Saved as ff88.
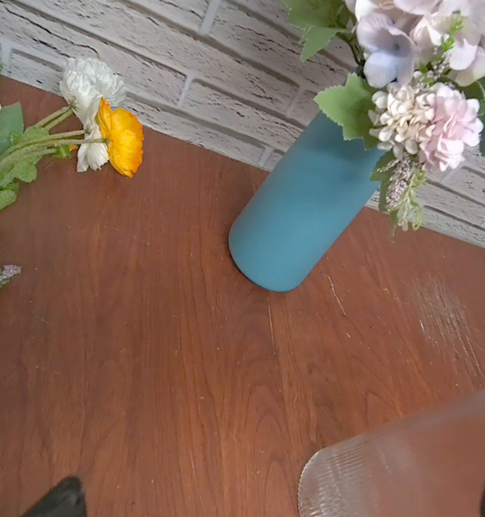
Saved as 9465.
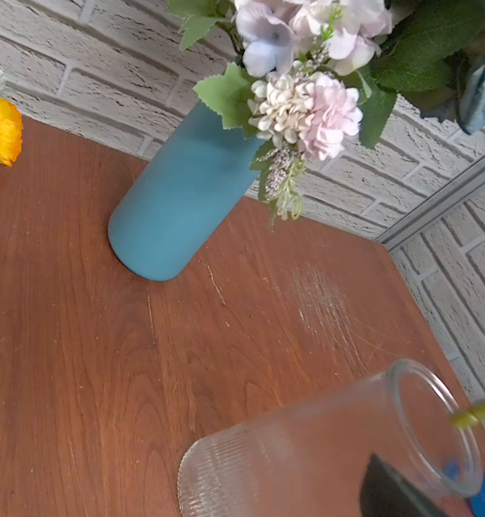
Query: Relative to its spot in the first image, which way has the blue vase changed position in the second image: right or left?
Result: left
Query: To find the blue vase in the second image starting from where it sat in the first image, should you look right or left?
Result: left
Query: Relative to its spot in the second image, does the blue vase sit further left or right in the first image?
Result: right
